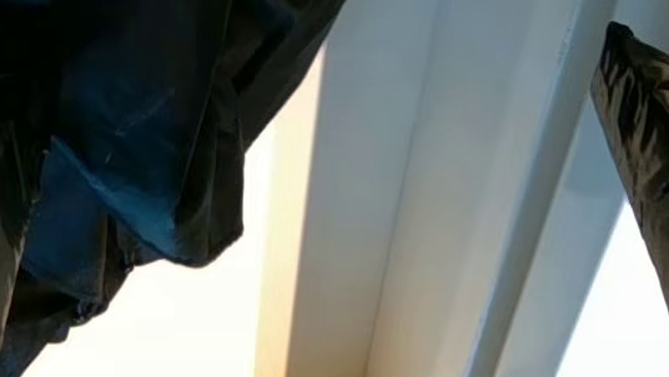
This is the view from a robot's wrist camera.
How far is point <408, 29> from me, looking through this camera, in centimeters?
26.7 centimeters
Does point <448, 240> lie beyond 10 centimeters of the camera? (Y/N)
Y
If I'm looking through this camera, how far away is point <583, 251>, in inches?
6.7 inches
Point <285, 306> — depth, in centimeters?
33.7 centimeters
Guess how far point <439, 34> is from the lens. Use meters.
0.264 meters
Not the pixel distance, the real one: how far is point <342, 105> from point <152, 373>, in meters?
0.141 meters
